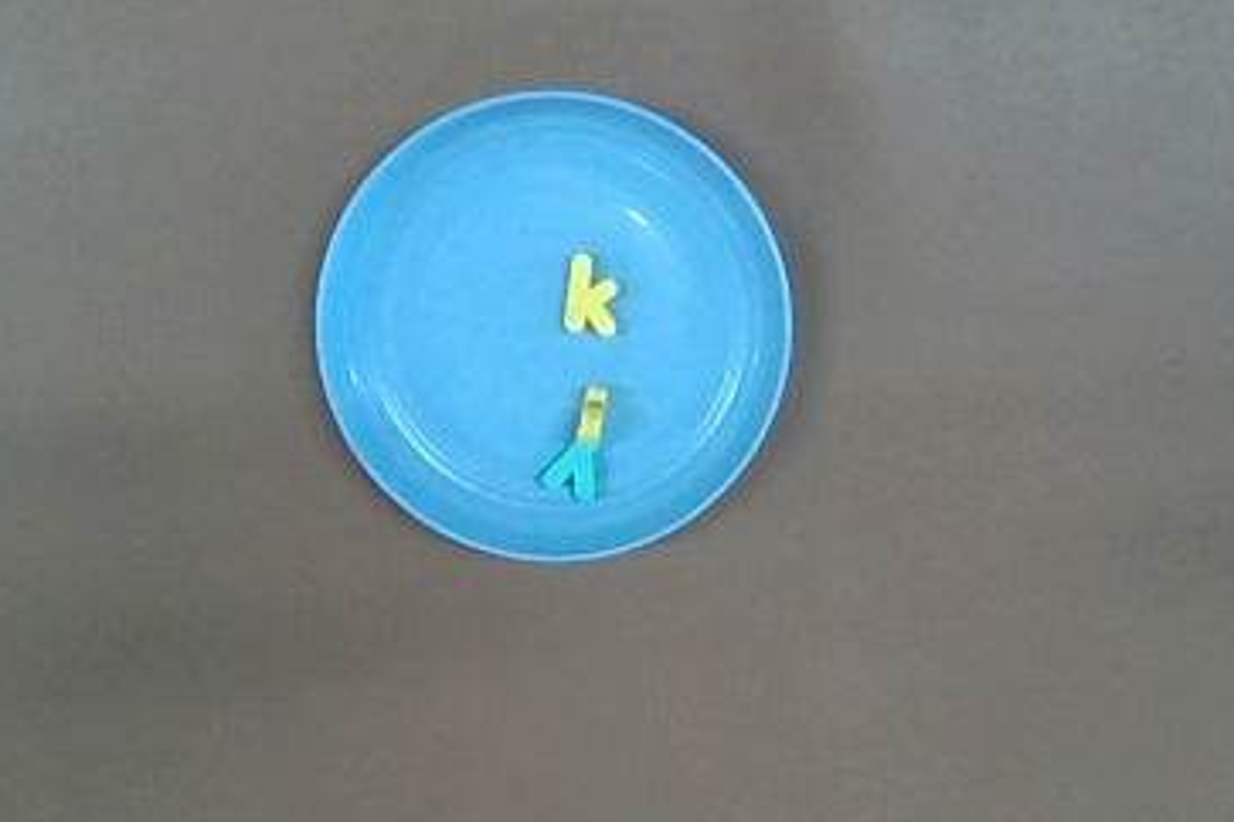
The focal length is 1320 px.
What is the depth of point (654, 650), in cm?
59.7
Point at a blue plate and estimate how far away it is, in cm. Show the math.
Position in the image: (453, 368)
Opposite edges: (317, 326), (790, 326)
Size in the image = 790 - 317 = 473 px
True size ~ 19.7 cm
Distance from the camera = focal length * true size / size in the image = 1320 * 19.7 / 473 = 55.0 cm
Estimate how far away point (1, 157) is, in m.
0.558
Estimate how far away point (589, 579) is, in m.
0.592
